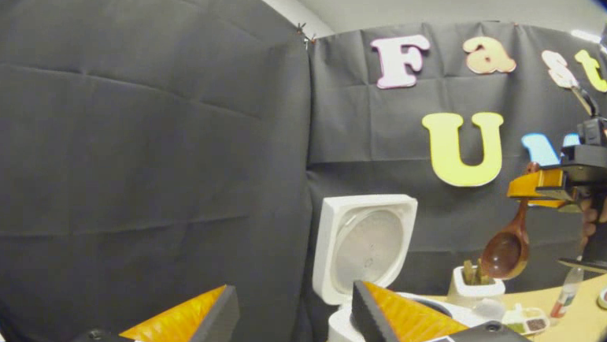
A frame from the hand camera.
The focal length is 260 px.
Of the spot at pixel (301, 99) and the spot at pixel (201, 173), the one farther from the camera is the spot at pixel (301, 99).
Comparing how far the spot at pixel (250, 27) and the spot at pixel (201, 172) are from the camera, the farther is the spot at pixel (250, 27).
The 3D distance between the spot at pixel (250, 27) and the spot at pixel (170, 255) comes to 106.4 cm.
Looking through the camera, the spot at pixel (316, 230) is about 112.1 cm away.
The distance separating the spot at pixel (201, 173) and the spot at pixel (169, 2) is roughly 69.5 cm.
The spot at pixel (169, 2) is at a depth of 58.2 cm.
